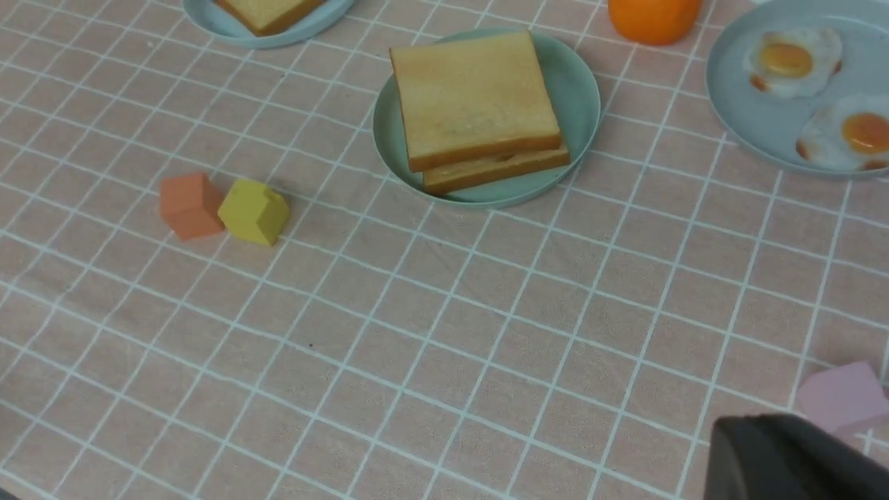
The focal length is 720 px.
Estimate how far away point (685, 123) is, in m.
0.578
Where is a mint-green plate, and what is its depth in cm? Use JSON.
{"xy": [571, 84], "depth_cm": 60.2}
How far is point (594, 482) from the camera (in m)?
0.454
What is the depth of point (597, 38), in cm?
63.5
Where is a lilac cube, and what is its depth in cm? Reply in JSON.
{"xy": [845, 404], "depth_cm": 42.2}
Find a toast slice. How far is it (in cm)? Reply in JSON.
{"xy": [476, 105], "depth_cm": 54.9}
